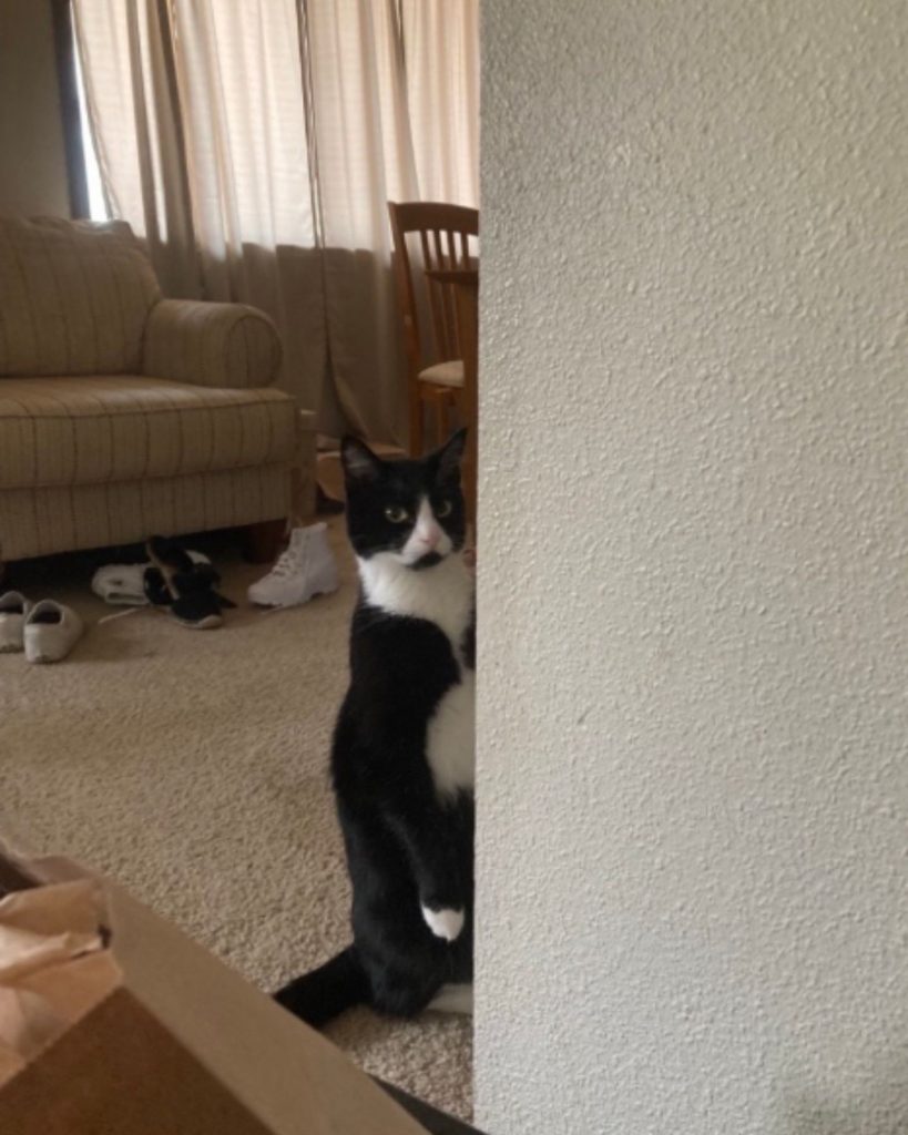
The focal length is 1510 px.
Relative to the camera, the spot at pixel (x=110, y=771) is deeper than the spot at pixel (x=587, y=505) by 0.86 m.
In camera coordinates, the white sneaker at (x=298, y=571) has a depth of 2.96 m.
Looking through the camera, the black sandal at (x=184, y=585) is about 2.87 m away.
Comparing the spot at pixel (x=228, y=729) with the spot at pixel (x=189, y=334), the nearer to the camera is the spot at pixel (x=228, y=729).
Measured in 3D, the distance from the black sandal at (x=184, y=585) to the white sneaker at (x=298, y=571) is 0.23 m.
